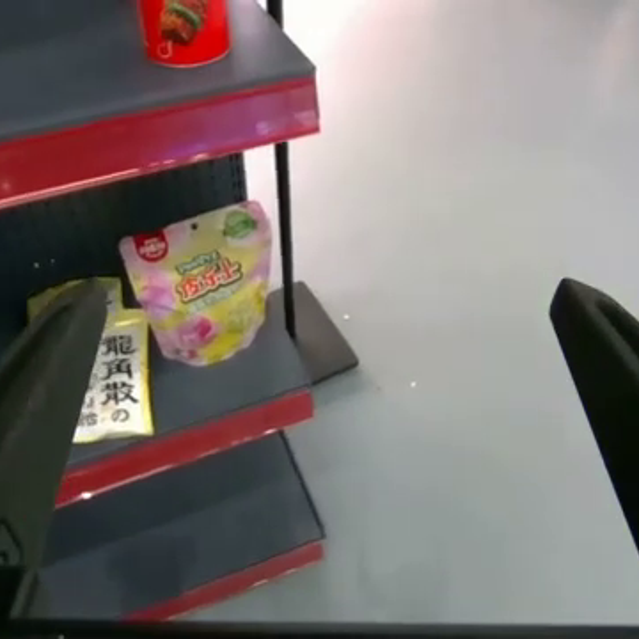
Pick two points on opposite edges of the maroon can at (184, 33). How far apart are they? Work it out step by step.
Actual span ≈ 6.3 cm
Endpoints: (142, 33), (228, 33)
Apparent span = 228 - 142 = 86 px
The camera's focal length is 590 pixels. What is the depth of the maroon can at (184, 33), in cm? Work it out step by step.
Depth = focal length * actual span / apparent span = 590 * 6.3 / 86 = 43.2 cm
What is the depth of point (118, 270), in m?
0.894
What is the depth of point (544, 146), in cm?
207.8
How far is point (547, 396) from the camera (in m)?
1.431
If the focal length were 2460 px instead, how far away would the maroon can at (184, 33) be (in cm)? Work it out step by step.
Depth = focal length * actual span / apparent span = 2460 * 6.3 / 86 = 180.2 cm
